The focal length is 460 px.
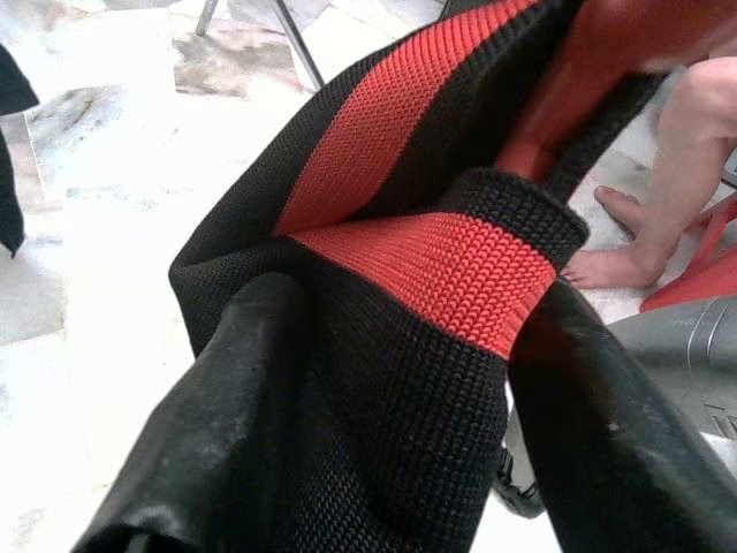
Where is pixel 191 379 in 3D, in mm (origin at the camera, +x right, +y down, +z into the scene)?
(-23, 13, 61)

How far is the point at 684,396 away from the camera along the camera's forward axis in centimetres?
29.9

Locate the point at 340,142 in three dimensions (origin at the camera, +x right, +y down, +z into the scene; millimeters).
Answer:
(-5, -25, 84)

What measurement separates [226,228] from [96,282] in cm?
86.3

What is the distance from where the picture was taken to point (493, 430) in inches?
2.54

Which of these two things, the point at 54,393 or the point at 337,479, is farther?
the point at 54,393

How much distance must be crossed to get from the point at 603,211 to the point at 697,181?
0.763ft

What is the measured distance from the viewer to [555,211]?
6.1 centimetres

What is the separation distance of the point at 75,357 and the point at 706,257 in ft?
3.864

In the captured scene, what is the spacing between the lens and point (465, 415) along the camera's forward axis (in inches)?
2.47

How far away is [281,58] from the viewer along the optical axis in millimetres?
1180

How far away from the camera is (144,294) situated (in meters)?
0.838

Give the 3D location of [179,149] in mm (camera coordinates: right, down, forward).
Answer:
(-412, -290, 1006)

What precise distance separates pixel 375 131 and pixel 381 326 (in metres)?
0.033

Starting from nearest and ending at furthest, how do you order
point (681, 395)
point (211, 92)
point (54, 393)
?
point (681, 395), point (54, 393), point (211, 92)

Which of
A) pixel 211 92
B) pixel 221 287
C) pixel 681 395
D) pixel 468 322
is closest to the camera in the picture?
pixel 468 322

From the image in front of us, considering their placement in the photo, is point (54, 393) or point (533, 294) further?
point (54, 393)

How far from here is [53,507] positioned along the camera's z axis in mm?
665

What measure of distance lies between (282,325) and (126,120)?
115.5cm

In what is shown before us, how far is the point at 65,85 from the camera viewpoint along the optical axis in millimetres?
1071

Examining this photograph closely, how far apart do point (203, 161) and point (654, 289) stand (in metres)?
1.006

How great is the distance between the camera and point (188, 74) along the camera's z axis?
1.121m

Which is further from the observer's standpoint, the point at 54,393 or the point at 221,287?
the point at 54,393
